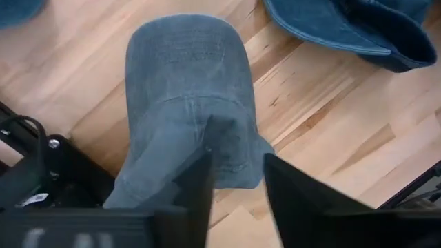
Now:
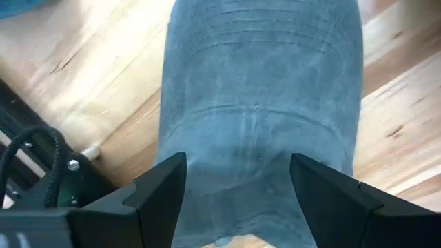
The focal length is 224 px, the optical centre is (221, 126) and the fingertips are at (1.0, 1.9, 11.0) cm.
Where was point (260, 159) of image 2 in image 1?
[201, 123]
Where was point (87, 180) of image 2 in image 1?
[67, 155]
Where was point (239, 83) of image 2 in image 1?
[180, 83]
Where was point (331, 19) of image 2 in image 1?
[223, 43]
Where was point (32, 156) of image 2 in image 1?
[9, 142]
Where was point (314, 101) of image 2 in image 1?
[224, 88]
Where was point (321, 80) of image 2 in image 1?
[225, 76]
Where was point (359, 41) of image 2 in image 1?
[243, 52]
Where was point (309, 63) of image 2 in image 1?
[217, 67]
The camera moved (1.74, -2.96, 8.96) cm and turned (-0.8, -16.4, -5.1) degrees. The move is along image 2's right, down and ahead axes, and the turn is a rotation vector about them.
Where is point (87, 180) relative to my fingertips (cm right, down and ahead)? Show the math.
Match in image 1: (67, 155)
Lens distortion: small
Corrected for the turn = (67, 155) rotated by (0.8, 16.4, 5.1) degrees = (146, 139)
Shift in x = 146 - 87 = 59 px
Pixels from centre = 146 - 221 = -75 px
Depth = (focal length × move right - pixels from centre × move ahead) / shift = (224 × 1.74 - (-75) × 8.96) / 59 = (389.76 - (-672)) / 59 = 1061.76 / 59 = 18.0 cm
Right of the camera = (x - centre x) × depth / focal length = (87 - 221) × 18.0 / 224 = -10.8 cm
Down from the camera = (y - centre y) × depth / focal length = (180 - 126) × 18.0 / 224 = 4.3 cm
Offset = (right, down, depth) - fingertips = (-10.8, 4.3, 18.0) - (1.0, 1.9, 11.0) = (-11.8, 2.4, 7.0) cm
Would the fingertips close on that exact spot? no
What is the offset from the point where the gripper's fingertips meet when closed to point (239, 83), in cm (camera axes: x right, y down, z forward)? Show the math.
Match in image 1: (180, 83)
Lens distortion: small
Corrected for the turn = (180, 83) rotated by (0.8, 16.4, 5.1) degrees = (249, 80)
Shift in x = 249 - 239 = 10 px
Pixels from centre = 249 - 221 = 28 px
Depth = (focal length × move right - pixels from centre × move ahead) / shift = (224 × 1.74 - 28 × 8.96) / 10 = (389.76 - 250.88) / 10 = 138.88 / 10 = 13.9 cm
Right of the camera = (x - centre x) × depth / focal length = (239 - 221) × 13.9 / 224 = 1.1 cm
Down from the camera = (y - centre y) × depth / focal length = (83 - 126) × 13.9 / 224 = -2.7 cm
Offset = (right, down, depth) - fingertips = (1.1, -2.7, 13.9) - (1.0, 1.9, 11.0) = (0.1, -4.6, 2.9) cm
Would the fingertips close on that exact spot? no
